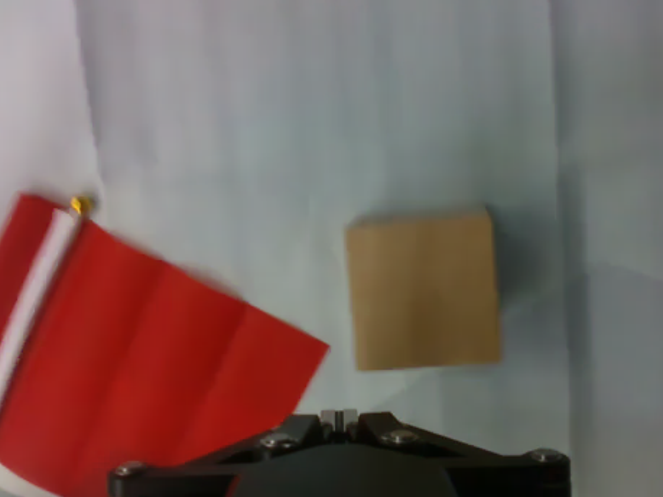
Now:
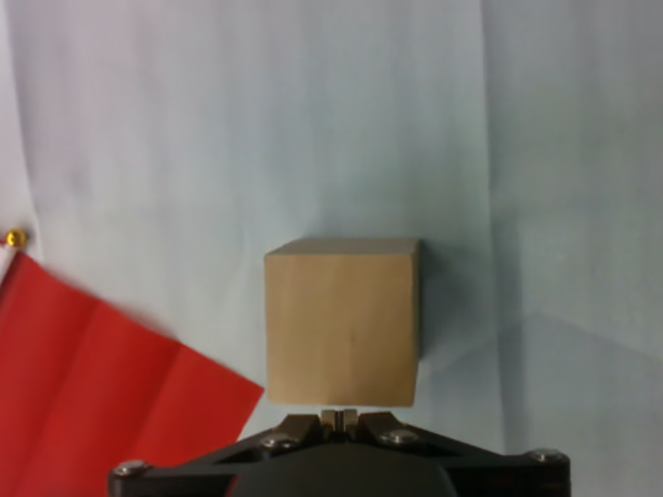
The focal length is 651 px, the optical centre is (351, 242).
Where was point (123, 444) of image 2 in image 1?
[188, 407]
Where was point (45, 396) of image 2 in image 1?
[110, 361]
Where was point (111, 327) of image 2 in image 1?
[177, 289]
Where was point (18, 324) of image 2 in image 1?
[82, 289]
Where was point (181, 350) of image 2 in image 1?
[248, 310]
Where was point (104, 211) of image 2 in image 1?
[169, 174]
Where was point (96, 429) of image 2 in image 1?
[161, 394]
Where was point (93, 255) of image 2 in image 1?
[158, 218]
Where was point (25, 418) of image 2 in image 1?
[89, 384]
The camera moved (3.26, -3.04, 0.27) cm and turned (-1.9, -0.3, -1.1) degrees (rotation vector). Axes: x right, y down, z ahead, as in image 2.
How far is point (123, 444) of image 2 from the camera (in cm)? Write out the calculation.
Same point in image 1: (188, 407)
Lens distortion: small
With the camera's turn undone = (188, 407) rotated by (1.9, 0.3, 1.1) degrees = (190, 381)
Parallax in x = 190 − 123 = 67 px
Pixels from centre = 190 − 351 = -161 px
Depth = (focal length × move right − pixels from centre × move ahead) ÷ parallax = (651 × 3.26 − (-161) × 0.27) ÷ 67 = (2122.26 − (-43.47)) ÷ 67 = 2165.73 ÷ 67 = 32.3 cm
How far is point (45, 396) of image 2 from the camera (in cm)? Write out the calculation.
Same point in image 1: (110, 361)
Lens distortion: small
With the camera's turn undone = (110, 361) rotated by (1.9, 0.3, 1.1) degrees = (113, 334)
Parallax in x = 113 − 45 = 68 px
Pixels from centre = 113 − 351 = -238 px
Depth = (focal length × move right − pixels from centre × move ahead) ÷ parallax = (651 × 3.26 − (-238) × 0.27) ÷ 68 = (2122.26 − (-64.26)) ÷ 68 = 2186.52 ÷ 68 = 32.2 cm
